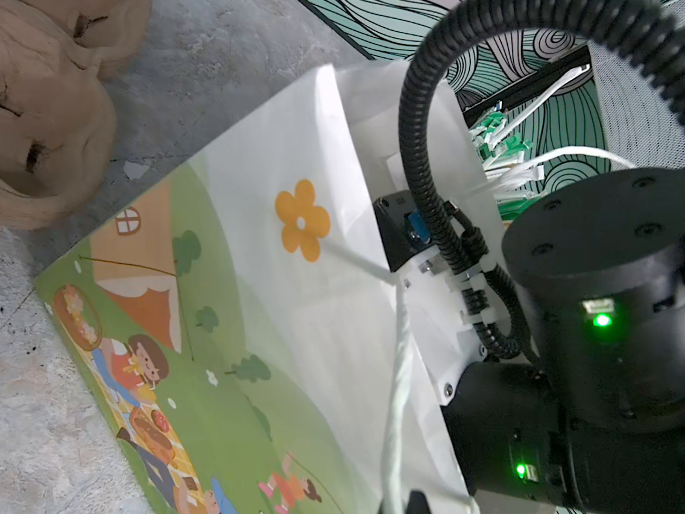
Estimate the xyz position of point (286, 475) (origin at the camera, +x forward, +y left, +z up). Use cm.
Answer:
(17.6, 2.3, -8.8)

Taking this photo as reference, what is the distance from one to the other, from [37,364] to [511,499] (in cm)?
29.8

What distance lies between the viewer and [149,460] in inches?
10.71

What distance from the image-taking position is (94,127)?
289mm

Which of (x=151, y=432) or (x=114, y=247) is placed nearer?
(x=114, y=247)

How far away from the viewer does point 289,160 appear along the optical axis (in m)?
0.115

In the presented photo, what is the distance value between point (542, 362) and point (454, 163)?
4.86 inches

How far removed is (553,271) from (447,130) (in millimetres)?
130

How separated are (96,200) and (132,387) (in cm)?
15.9

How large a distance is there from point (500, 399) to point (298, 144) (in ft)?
0.430

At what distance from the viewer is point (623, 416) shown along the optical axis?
113 millimetres

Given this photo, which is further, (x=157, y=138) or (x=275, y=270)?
(x=157, y=138)

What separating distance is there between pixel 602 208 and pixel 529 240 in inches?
0.96

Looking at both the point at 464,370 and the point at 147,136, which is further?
the point at 147,136

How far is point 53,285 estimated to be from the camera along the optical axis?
0.902ft

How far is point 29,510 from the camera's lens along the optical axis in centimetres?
26.9

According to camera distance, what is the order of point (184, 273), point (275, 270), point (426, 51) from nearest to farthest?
point (426, 51), point (275, 270), point (184, 273)

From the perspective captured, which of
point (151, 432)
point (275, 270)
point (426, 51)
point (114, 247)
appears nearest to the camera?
point (426, 51)

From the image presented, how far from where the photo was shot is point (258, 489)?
192 mm

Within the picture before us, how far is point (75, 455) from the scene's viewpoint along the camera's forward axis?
29.0 centimetres

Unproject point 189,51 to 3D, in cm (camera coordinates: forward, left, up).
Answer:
(43.7, 14.6, 18.9)

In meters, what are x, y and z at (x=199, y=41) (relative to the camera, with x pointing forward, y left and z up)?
(0.450, 0.141, 0.205)

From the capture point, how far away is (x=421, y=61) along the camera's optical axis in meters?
0.114
